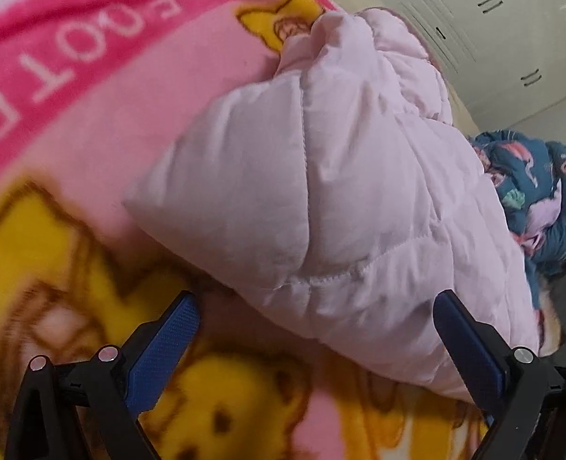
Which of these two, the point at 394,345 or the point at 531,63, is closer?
the point at 394,345

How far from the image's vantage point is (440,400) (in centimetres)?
25.3

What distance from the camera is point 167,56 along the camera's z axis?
0.166m

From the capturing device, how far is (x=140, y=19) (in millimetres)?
154

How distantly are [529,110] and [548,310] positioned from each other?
2.077 m

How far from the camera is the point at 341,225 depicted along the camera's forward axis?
8.9cm

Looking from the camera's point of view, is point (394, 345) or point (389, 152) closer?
point (389, 152)

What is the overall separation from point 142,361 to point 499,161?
112.0 centimetres

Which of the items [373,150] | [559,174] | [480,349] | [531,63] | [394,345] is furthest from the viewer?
[531,63]

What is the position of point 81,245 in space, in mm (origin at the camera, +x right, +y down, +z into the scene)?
(-93, 8, 109)

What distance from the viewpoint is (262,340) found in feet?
0.507

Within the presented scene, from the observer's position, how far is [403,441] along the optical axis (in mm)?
197

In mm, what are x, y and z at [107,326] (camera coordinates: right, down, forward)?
(-79, 43, 106)

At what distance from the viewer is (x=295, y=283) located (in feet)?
0.320

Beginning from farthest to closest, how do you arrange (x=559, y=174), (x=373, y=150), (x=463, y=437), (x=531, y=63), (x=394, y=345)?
1. (x=531, y=63)
2. (x=559, y=174)
3. (x=463, y=437)
4. (x=394, y=345)
5. (x=373, y=150)

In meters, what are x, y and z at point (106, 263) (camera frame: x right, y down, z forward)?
(-0.082, 0.016, 0.115)

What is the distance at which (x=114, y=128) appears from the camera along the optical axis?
132 mm

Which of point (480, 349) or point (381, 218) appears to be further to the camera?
point (381, 218)

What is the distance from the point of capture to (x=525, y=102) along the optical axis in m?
1.770

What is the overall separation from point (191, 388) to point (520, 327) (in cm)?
23.4

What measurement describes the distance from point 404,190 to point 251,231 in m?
0.058

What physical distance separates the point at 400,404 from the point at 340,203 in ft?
0.737

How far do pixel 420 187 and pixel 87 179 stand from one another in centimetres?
15.6
